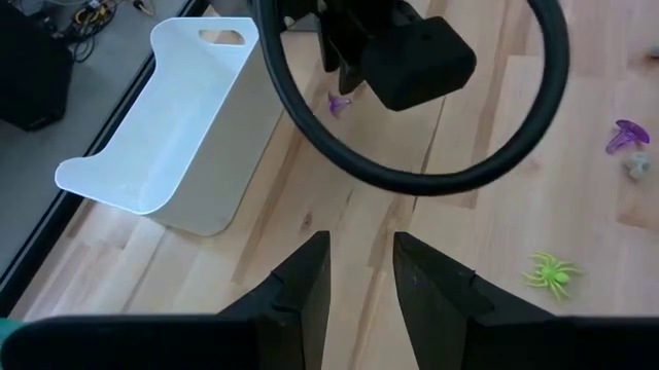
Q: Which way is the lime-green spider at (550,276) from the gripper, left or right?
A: right
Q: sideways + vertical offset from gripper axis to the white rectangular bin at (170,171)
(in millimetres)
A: 183 left, 48 down
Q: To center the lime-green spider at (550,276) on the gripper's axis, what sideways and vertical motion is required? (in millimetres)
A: 133 right, 74 down
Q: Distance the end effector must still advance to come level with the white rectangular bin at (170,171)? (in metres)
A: 0.239
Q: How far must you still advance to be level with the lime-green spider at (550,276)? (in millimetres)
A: 89
